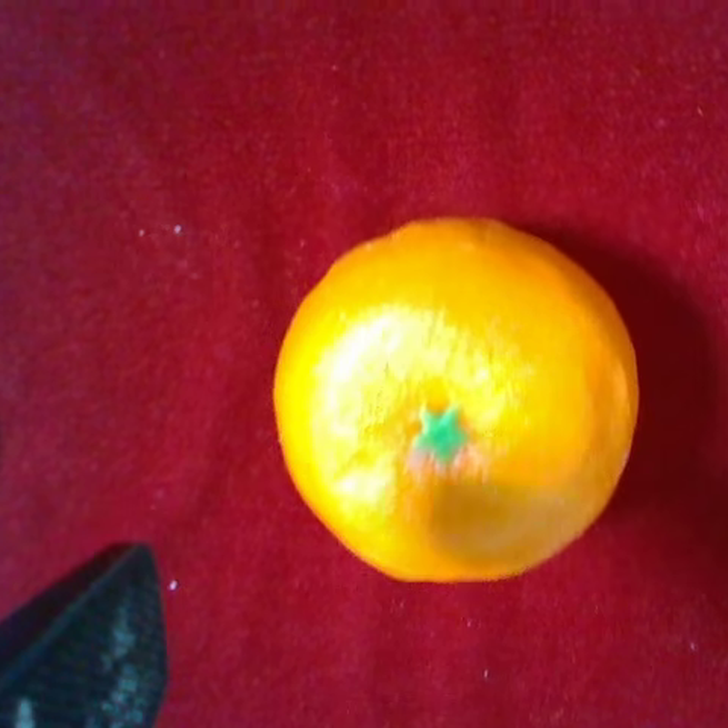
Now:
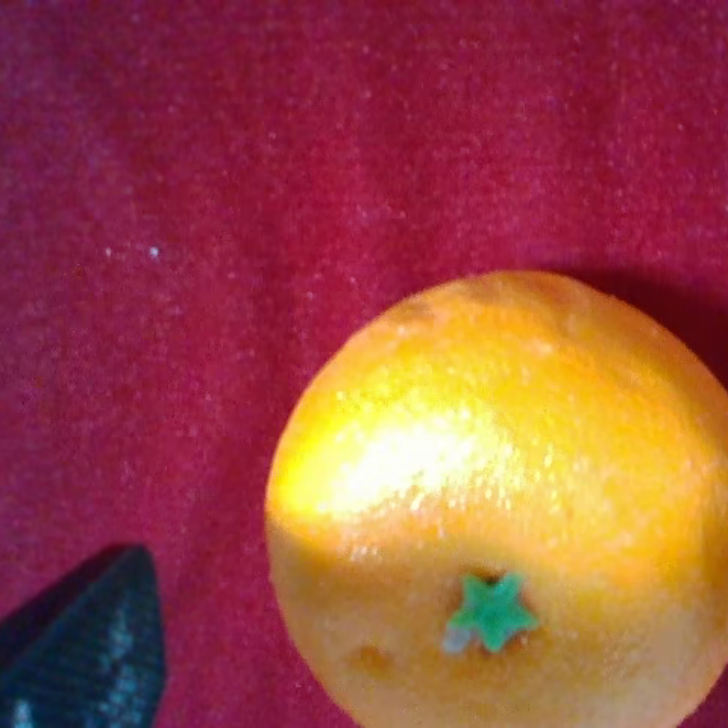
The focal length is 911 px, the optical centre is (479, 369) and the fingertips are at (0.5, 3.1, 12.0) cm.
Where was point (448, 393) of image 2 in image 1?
[403, 279]
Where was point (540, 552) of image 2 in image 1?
[471, 385]
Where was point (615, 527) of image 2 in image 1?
[521, 362]
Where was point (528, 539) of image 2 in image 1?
[461, 376]
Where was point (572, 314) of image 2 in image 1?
[489, 230]
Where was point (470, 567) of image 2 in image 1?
[424, 403]
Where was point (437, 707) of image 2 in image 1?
[405, 513]
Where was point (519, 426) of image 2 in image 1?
[452, 297]
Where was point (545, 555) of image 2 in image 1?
[474, 387]
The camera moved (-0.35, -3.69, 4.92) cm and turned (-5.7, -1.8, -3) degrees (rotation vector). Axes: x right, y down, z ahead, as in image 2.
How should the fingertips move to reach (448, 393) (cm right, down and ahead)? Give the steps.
Match in image 1: (403, 279)
Lens distortion: small
Corrected for the turn = (403, 279) rotated by (5.7, 1.8, 3) degrees = (438, 183)
Disparity in y = 183 - 393 = -210 px
Pixels from centre = 183 - 369 = -186 px
Depth = (focal length * move down - pixels from centre * move ahead) / disparity = (911 * (-3.69) - (-186) * 4.92) / (-210) = (-3361.59 - (-915.12)) / (-210) = -2446.47 / (-210) = 11.6 cm
Right of the camera = (x - centre x) * depth / focal length = (448 - 479) * 11.6 / 911 = -0.4 cm
Down from the camera = (y - centre y) * depth / focal length = (393 - 369) * 11.6 / 911 = 0.3 cm
Offset = (right, down, depth) - fingertips = (-0.4, 0.3, 11.6) - (0.5, 3.1, 12.0) = (-0.9, -2.8, -0.4) cm
If I closed now, would that point be between the fingertips? no
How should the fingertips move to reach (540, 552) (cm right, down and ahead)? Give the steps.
Match in image 1: (471, 385)
Lens distortion: small
Corrected for the turn = (471, 385) rotated by (5.7, 1.8, 3) degrees = (501, 295)
Disparity in y = 295 - 552 = -257 px
Pixels from centre = 295 - 369 = -74 px
Depth = (focal length * move down - pixels from centre * move ahead) / disparity = (911 * (-3.69) - (-74) * 4.92) / (-257) = (-3361.59 - (-364.08)) / (-257) = -2997.51 / (-257) = 11.7 cm
Right of the camera = (x - centre x) * depth / focal length = (540 - 479) * 11.7 / 911 = 0.8 cm
Down from the camera = (y - centre y) * depth / focal length = (552 - 369) * 11.7 / 911 = 2.4 cm
Offset = (right, down, depth) - fingertips = (0.8, 2.4, 11.7) - (0.5, 3.1, 12.0) = (0.3, -0.7, -0.3) cm
If I closed now, would that point be between the fingertips? yes
